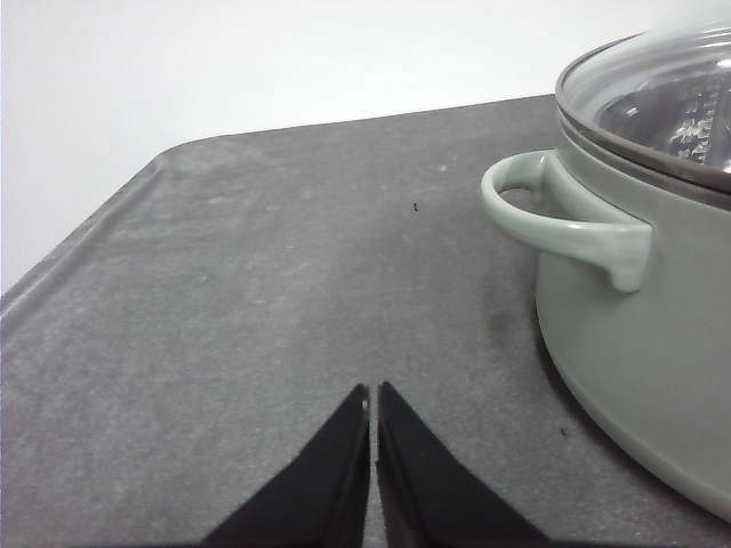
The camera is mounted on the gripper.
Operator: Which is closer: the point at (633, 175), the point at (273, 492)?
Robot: the point at (273, 492)
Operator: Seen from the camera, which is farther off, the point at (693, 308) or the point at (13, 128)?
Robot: the point at (13, 128)
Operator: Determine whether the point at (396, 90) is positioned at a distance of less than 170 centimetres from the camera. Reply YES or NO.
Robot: YES
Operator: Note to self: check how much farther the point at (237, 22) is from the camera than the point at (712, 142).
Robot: about 36.8 centimetres
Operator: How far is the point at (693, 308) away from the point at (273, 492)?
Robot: about 13.9 centimetres
